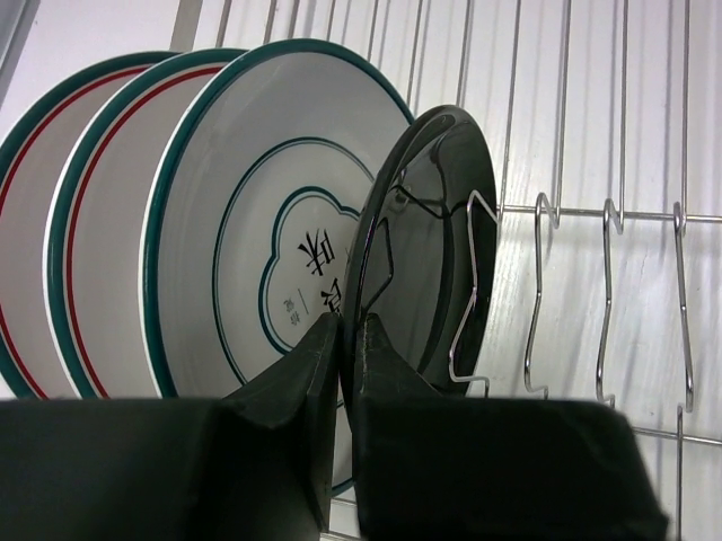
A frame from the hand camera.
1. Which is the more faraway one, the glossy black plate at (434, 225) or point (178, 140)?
the glossy black plate at (434, 225)
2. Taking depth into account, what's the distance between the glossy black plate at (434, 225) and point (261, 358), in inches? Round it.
~3 inches
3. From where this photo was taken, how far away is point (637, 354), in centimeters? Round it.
~24 centimeters
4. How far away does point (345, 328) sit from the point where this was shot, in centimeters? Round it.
~13 centimeters
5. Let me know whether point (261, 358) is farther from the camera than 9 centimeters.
yep
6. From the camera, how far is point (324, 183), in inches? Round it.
~7 inches
